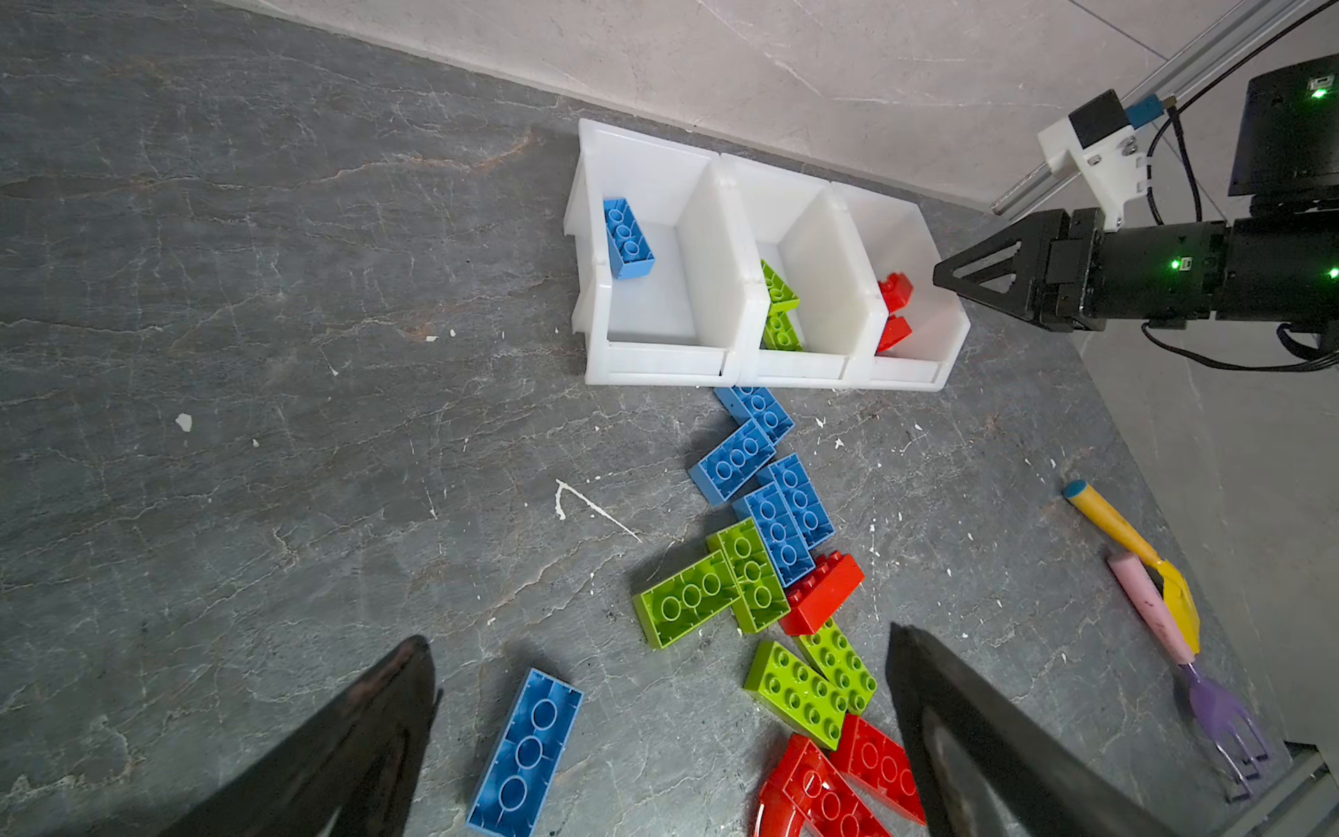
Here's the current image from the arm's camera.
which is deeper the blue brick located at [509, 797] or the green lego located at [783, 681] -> The green lego
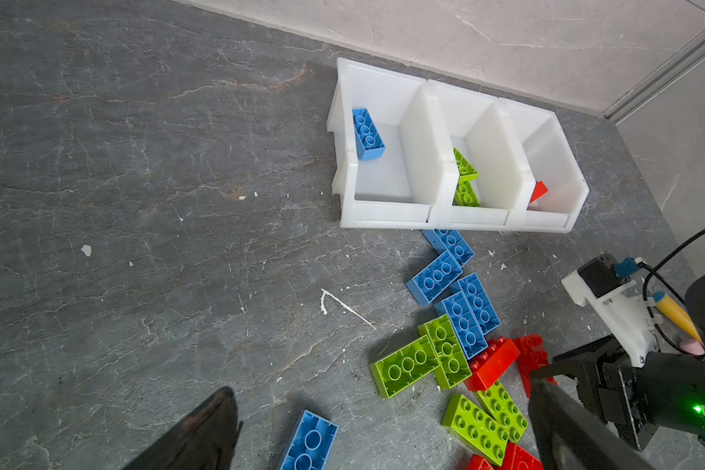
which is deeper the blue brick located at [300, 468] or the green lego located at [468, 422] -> The green lego
